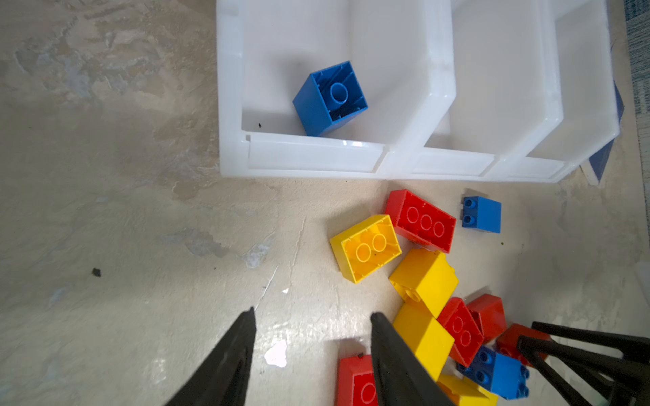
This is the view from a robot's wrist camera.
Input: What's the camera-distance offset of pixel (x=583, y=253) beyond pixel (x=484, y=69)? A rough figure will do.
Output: About 120 millimetres.
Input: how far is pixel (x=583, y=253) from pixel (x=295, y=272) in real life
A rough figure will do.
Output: About 440 millimetres.
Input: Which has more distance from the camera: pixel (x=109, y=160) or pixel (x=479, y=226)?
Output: Pixel (x=479, y=226).
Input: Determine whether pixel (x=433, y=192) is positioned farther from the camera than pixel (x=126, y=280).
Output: Yes.
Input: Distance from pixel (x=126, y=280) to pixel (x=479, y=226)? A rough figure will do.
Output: About 298 millimetres.
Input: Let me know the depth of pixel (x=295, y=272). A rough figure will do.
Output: About 174 millimetres.
